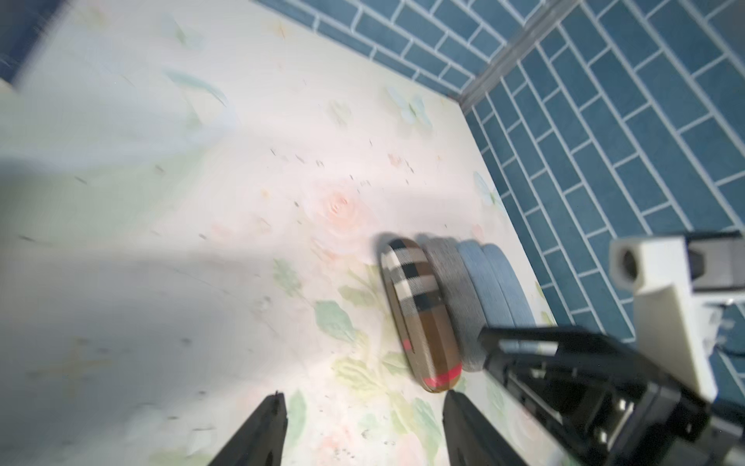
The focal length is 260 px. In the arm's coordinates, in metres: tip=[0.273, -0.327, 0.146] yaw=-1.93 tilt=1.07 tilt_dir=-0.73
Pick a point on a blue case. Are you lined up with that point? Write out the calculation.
Blue case: at (491, 282)
Where the gripper would land if it went straight down: (260, 397)
Error right in the image ~ 0.275 m
Error up in the image ~ 0.132 m
Image right, in the arm's axes = (cos(yaw), sin(yaw)) = (cos(-1.93), sin(-1.93)) = (-0.352, -0.936)
Image up, in the arm's axes = (-sin(yaw), cos(yaw)) = (0.936, -0.352)
Move = error right * image right + error up * image up = 0.275 * (-0.352, -0.936) + 0.132 * (0.936, -0.352) = (0.027, -0.304) m
Goal = tip + move = (0.273, -0.327) + (0.027, -0.304) = (0.300, -0.631) m
Length of the move = sqrt(0.027**2 + (-0.304)**2) = 0.305 m
Lined up (within 0.02 m)? 0.305 >= 0.02, so no
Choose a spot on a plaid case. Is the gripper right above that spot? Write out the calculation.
Plaid case: at (418, 310)
Where the gripper would land if it went straight down: (260, 397)
Error right in the image ~ 0.134 m
Error up in the image ~ 0.074 m
Image right, in the arm's axes = (cos(yaw), sin(yaw)) = (cos(-1.93), sin(-1.93)) = (-0.352, -0.936)
Image up, in the arm's axes = (-sin(yaw), cos(yaw)) = (0.936, -0.352)
Move = error right * image right + error up * image up = 0.134 * (-0.352, -0.936) + 0.074 * (0.936, -0.352) = (0.022, -0.151) m
Goal = tip + move = (0.273, -0.327) + (0.022, -0.151) = (0.295, -0.478) m
Length of the move = sqrt(0.022**2 + (-0.151)**2) = 0.153 m
Lined up (within 0.02 m)? 0.153 >= 0.02, so no
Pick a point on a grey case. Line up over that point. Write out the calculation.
Grey case: at (451, 290)
Where the gripper would land if it went straight down: (260, 397)
Error right in the image ~ 0.191 m
Error up in the image ~ 0.105 m
Image right, in the arm's axes = (cos(yaw), sin(yaw)) = (cos(-1.93), sin(-1.93)) = (-0.352, -0.936)
Image up, in the arm's axes = (-sin(yaw), cos(yaw)) = (0.936, -0.352)
Move = error right * image right + error up * image up = 0.191 * (-0.352, -0.936) + 0.105 * (0.936, -0.352) = (0.031, -0.216) m
Goal = tip + move = (0.273, -0.327) + (0.031, -0.216) = (0.304, -0.543) m
Length of the move = sqrt(0.031**2 + (-0.216)**2) = 0.218 m
Lined up already (within 0.02 m)? 0.218 >= 0.02, so no
